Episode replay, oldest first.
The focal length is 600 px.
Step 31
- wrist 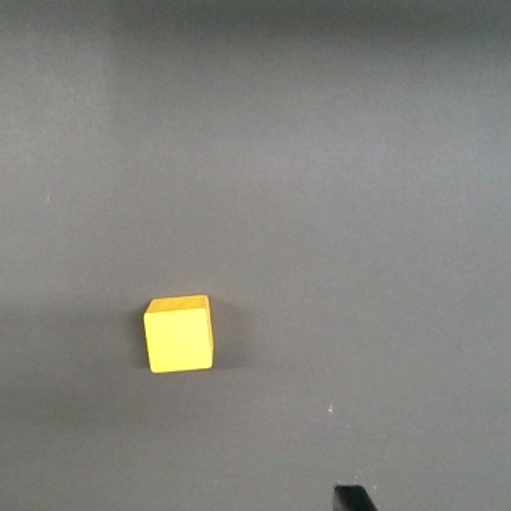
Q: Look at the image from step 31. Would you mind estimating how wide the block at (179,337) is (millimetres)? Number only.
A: 56
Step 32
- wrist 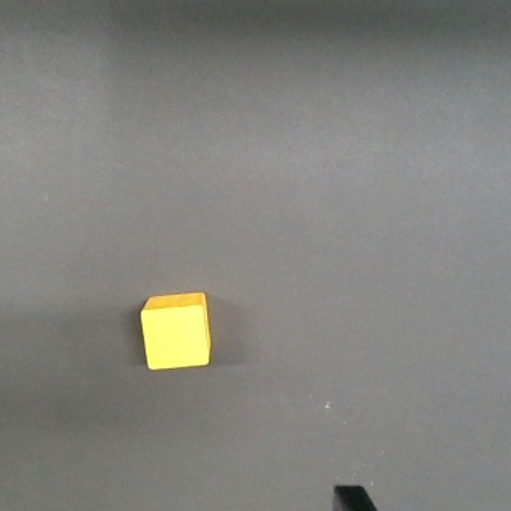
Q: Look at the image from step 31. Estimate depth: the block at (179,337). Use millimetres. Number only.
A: 477
